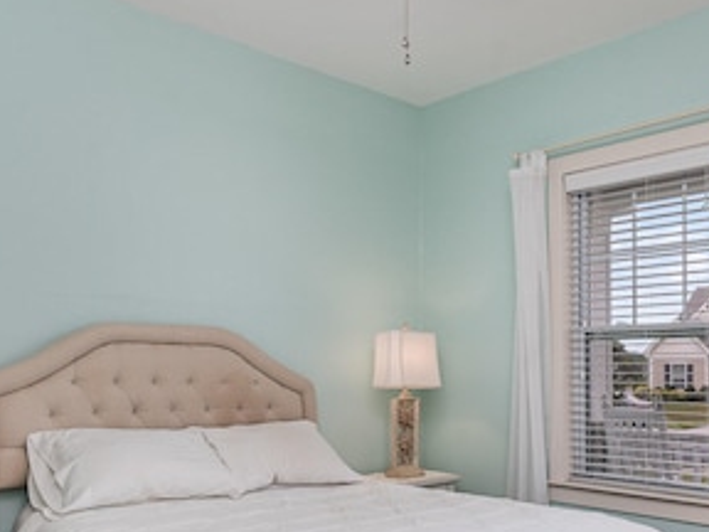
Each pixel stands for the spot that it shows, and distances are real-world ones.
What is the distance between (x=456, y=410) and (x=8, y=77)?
106 inches

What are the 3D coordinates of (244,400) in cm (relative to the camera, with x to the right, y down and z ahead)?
(-52, 66, 389)

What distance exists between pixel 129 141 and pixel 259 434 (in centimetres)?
144

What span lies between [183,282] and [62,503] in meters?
1.25

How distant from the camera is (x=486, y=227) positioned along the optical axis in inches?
174

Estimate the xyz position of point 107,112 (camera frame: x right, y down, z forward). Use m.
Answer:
(-1.06, -0.65, 3.77)

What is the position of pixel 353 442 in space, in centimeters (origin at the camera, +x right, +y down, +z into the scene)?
(0, 100, 444)

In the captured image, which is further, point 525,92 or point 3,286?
point 525,92

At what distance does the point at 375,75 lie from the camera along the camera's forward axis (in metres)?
4.52

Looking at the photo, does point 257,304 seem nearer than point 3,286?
No

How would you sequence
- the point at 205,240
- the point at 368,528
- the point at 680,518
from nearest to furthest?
1. the point at 368,528
2. the point at 680,518
3. the point at 205,240

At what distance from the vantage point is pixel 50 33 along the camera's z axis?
364 centimetres

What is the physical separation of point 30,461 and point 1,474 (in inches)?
4.6

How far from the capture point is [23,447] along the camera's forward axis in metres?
3.24

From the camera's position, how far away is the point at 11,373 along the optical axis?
10.8ft

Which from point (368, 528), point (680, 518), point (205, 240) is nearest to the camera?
point (368, 528)

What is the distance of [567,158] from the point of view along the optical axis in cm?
402

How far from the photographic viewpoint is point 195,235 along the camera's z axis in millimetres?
3976

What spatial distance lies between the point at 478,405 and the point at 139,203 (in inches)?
80.6

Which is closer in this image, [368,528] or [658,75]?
[368,528]

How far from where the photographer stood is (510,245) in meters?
4.27

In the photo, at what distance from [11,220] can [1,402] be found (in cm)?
74

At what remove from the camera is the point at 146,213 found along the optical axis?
3.83 meters
